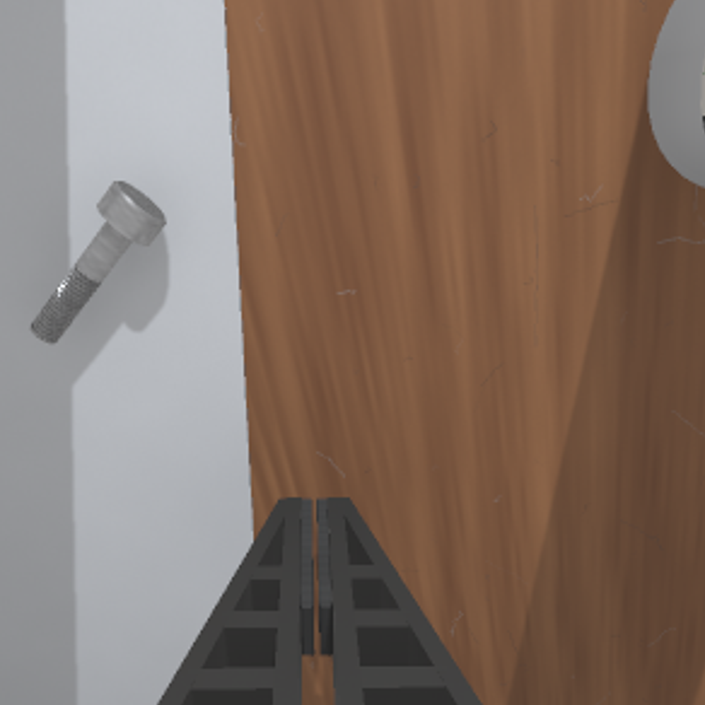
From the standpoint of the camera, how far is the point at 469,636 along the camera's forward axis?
6.33 inches

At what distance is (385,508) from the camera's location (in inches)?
5.58

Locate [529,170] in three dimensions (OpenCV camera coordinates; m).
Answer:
(0.033, -0.035, 0.117)

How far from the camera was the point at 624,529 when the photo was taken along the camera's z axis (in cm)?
15.2

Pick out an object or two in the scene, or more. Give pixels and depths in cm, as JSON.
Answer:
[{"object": "bolt", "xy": [100, 257], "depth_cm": 10.3}]

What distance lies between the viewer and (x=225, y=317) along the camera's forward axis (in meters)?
0.12

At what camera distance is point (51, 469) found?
0.13 meters

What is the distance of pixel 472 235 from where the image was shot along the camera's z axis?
120mm

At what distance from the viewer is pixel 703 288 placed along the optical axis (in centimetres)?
13.0

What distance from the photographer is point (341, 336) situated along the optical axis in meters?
0.12
